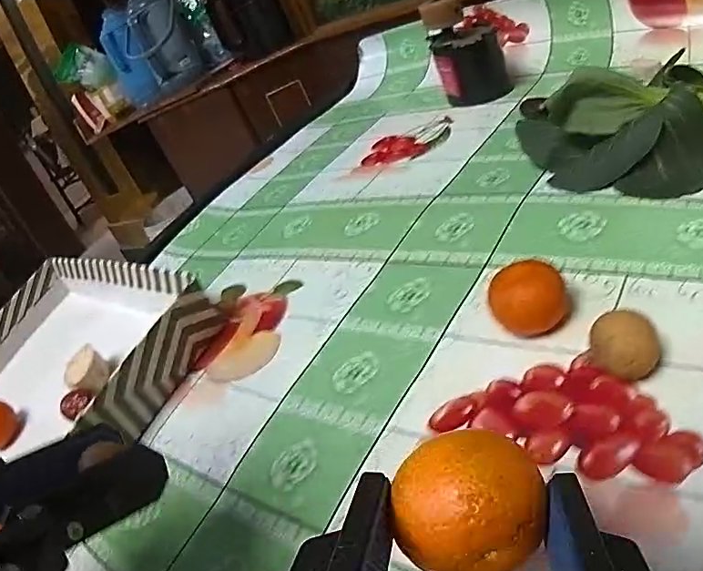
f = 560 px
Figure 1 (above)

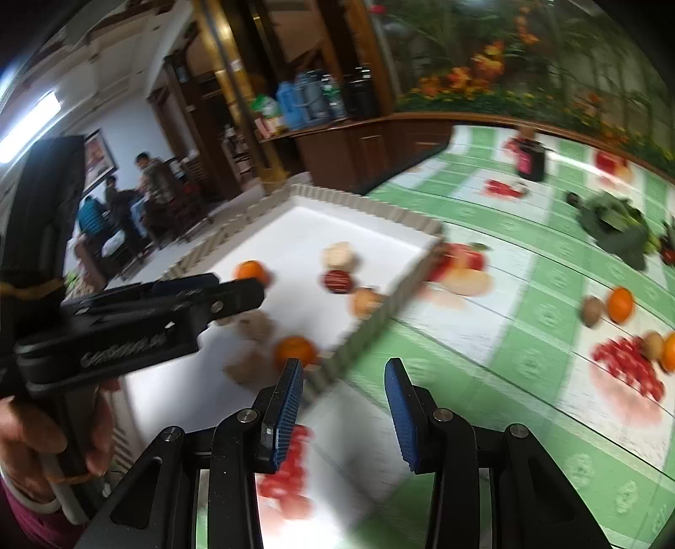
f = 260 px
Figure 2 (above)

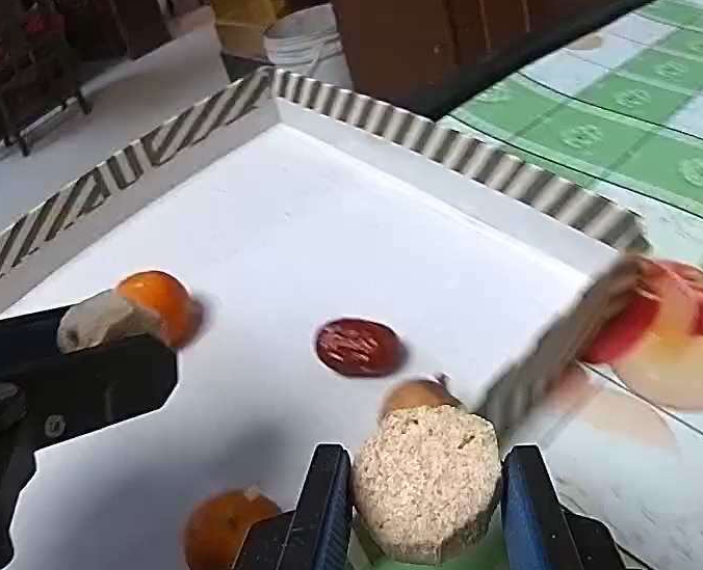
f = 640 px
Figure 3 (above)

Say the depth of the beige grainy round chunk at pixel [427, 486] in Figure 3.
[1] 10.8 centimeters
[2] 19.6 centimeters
[1] 10.8 centimeters
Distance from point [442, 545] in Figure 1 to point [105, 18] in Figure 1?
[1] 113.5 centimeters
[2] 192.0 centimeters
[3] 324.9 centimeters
[2] 192.0 centimeters
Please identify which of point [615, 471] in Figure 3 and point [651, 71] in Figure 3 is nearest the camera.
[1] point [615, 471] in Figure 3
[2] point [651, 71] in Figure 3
[1] point [615, 471] in Figure 3
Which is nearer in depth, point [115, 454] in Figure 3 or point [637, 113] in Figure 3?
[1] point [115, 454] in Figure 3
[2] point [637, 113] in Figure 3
[1] point [115, 454] in Figure 3
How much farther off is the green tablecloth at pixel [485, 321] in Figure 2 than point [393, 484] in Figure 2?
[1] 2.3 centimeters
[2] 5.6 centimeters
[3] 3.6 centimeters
[2] 5.6 centimeters
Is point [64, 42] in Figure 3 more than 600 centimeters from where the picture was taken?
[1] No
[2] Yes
[1] No
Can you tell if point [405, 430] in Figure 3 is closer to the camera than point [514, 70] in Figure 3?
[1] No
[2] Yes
[2] Yes
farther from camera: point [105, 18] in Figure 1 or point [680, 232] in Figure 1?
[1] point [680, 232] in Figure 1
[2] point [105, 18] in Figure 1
[2] point [105, 18] in Figure 1
